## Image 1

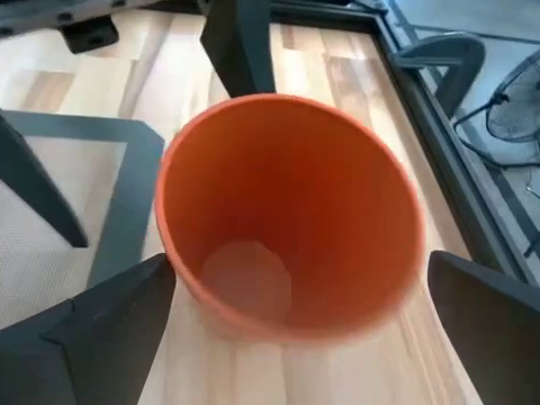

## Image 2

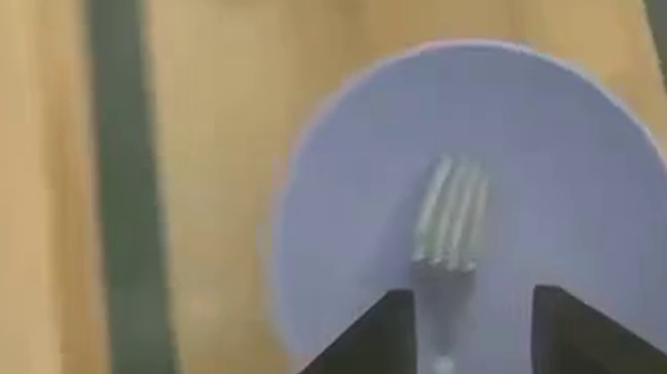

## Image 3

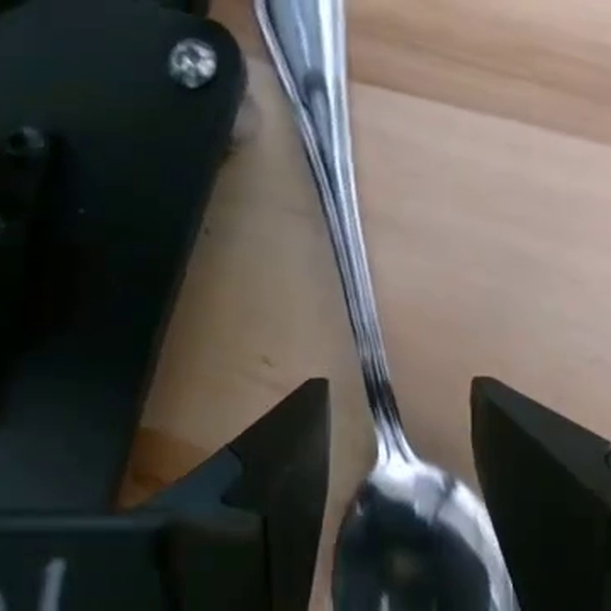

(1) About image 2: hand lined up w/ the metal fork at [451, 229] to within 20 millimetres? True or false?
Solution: false
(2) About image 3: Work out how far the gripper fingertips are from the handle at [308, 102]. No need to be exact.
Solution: Looks like 72 millimetres.
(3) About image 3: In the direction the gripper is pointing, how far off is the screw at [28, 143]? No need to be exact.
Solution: About 18 millimetres along the axis.
